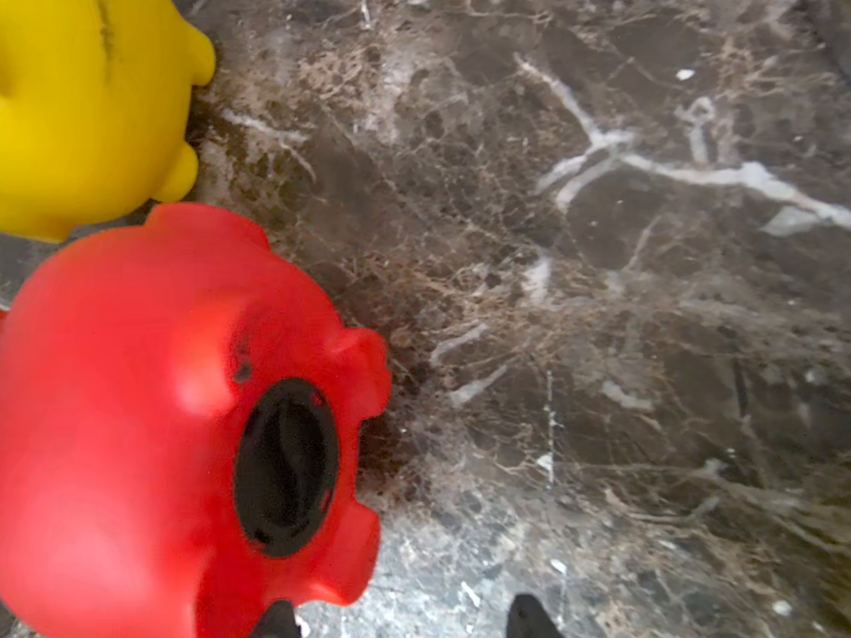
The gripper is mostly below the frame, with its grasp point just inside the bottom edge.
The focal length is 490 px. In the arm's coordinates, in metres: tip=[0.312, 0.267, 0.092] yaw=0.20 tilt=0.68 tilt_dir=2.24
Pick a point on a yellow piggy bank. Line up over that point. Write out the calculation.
Yellow piggy bank: at (11, 45)
Going straight down, the gripper lands at: (482, 535)
Error right in the image: about -0.126 m
Error up in the image: about 0.141 m
Image right, in the arm's axes = (cos(yaw), sin(yaw)) = (cos(0.20), sin(0.20)) = (0.980, 0.199)
Image up, in the arm's axes = (-sin(yaw), cos(yaw)) = (-0.199, 0.980)
Move = error right * image right + error up * image up = -0.126 * (0.980, 0.199) + 0.141 * (-0.199, 0.980) = (-0.152, 0.113) m
New position = tip + move = (0.312, 0.267) + (-0.152, 0.113) = (0.160, 0.380) m
Length of the move = sqrt((-0.152)^2 + 0.113^2) = 0.189 m
Lined up before moving (within 0.02 m)? 0.189 >= 0.02, so no
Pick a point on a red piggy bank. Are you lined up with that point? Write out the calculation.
Red piggy bank: at (186, 385)
Going straight down, the gripper lands at: (482, 535)
Error right in the image: about -0.045 m
Error up in the image: about 0.044 m
Image right, in the arm's axes = (cos(yaw), sin(yaw)) = (cos(0.20), sin(0.20)) = (0.980, 0.199)
Image up, in the arm's axes = (-sin(yaw), cos(yaw)) = (-0.199, 0.980)
Move = error right * image right + error up * image up = -0.045 * (0.980, 0.199) + 0.044 * (-0.199, 0.980) = (-0.053, 0.034) m
New position = tip + move = (0.312, 0.267) + (-0.053, 0.034) = (0.259, 0.301) m
Length of the move = sqrt((-0.053)^2 + 0.034^2) = 0.063 m
Lined up (within 0.02 m)? 0.063 >= 0.02, so no
